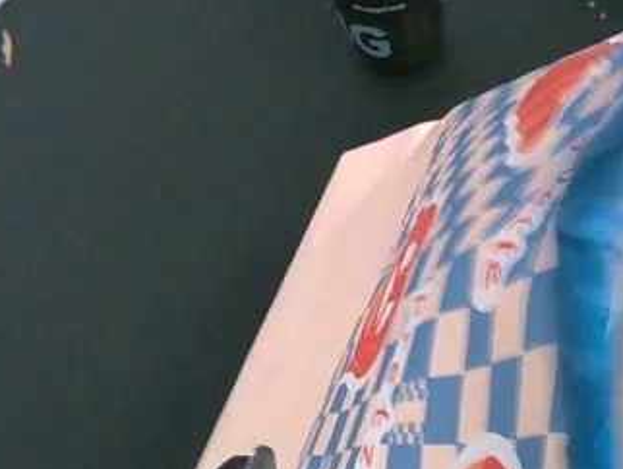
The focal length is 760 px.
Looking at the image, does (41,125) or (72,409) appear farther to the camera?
(41,125)

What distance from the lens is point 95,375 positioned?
0.477m

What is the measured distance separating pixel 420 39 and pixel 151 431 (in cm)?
29.6

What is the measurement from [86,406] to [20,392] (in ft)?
0.151

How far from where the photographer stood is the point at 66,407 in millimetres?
471

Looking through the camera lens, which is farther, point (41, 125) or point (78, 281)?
point (41, 125)

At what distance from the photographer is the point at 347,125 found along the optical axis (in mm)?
523

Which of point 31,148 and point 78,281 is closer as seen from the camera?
point 78,281

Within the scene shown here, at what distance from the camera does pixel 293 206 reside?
50.1 cm

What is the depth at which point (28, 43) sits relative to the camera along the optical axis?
2.098 ft

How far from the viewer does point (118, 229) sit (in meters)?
0.526

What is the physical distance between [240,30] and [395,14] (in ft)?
0.530

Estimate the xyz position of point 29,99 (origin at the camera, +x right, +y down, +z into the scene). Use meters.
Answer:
(-0.211, -0.102, 0.607)

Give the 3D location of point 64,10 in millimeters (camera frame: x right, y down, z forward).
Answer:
(-199, -183, 648)

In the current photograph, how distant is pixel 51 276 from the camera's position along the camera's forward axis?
0.521m

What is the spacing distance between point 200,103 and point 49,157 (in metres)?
0.115

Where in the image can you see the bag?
(447, 407)

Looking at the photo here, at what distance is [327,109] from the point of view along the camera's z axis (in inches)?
20.97
